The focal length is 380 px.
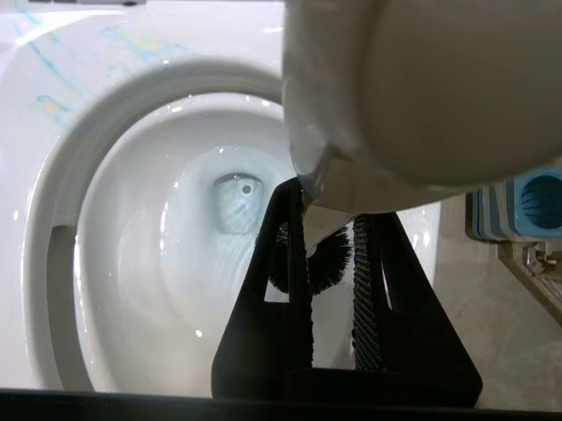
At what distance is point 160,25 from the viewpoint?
1.019 ft

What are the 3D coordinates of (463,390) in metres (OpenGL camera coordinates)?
(0.033, -0.033, -0.068)

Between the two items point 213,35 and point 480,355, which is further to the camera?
point 480,355

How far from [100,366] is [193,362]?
95mm

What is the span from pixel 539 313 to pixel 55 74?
31.94 inches

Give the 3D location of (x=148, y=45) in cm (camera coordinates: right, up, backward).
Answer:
(-10.8, 13.5, -31.0)

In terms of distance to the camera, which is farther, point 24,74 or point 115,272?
point 115,272

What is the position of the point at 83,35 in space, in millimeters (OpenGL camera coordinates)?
(-162, 143, -311)

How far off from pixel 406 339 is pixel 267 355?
0.095 ft

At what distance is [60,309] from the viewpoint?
334mm

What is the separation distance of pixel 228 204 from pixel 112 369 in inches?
9.07

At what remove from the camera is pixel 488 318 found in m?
0.682

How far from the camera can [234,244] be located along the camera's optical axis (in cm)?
48.3

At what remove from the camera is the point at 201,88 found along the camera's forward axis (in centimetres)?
35.4

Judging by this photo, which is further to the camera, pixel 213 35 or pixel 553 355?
pixel 553 355

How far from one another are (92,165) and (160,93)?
0.310ft

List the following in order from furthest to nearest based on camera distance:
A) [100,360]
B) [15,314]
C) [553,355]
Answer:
[553,355]
[100,360]
[15,314]

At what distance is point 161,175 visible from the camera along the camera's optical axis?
0.429m

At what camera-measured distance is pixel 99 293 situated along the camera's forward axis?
379mm

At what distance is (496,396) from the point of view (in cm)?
66.9

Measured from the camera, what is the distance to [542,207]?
21.48 inches

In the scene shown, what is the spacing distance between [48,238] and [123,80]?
14.7 centimetres

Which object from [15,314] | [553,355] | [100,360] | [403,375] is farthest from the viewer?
[553,355]
